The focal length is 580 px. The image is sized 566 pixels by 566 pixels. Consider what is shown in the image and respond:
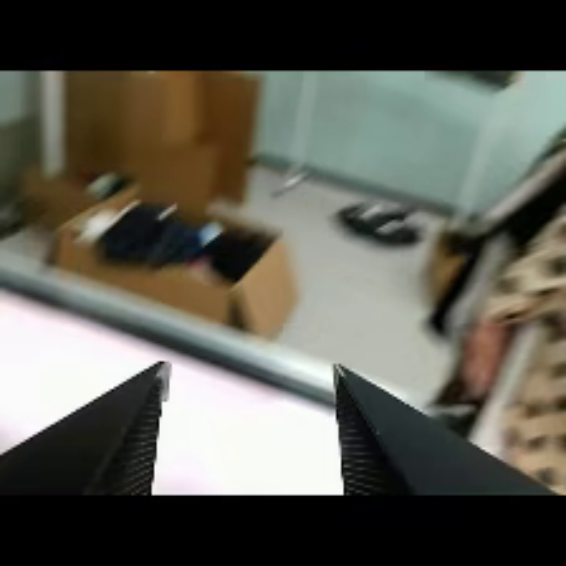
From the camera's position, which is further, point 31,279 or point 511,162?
point 511,162

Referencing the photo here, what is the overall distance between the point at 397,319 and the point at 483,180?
35.60 inches

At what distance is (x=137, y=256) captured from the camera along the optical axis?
193.0cm

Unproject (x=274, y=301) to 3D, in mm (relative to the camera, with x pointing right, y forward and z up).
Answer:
(105, 2125, 43)

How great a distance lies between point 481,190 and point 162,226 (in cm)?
157.7

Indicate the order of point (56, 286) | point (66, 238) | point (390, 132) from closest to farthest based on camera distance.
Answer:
1. point (56, 286)
2. point (66, 238)
3. point (390, 132)

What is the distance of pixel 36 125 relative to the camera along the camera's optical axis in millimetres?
2421

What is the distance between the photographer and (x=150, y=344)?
104.6 centimetres

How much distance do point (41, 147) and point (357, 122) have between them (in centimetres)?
147.3

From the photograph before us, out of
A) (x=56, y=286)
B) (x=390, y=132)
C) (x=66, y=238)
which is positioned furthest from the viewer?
(x=390, y=132)

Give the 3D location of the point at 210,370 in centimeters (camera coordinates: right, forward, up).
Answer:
(-6.0, 101.2, -9.9)

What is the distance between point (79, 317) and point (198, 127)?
1.712 meters

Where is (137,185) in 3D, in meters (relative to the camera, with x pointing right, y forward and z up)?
(-0.460, 2.474, 0.547)

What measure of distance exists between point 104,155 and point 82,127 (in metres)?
0.143

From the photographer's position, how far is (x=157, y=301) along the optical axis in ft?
6.510

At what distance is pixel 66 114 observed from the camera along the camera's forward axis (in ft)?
7.952

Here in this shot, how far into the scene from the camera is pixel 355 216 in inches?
111.92

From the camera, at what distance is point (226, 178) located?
2.688 metres

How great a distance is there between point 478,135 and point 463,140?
0.067 meters

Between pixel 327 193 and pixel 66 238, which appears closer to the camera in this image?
pixel 66 238

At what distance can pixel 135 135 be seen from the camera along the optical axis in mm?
2365

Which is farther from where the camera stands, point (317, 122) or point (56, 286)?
point (317, 122)

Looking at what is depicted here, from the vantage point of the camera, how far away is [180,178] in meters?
2.408
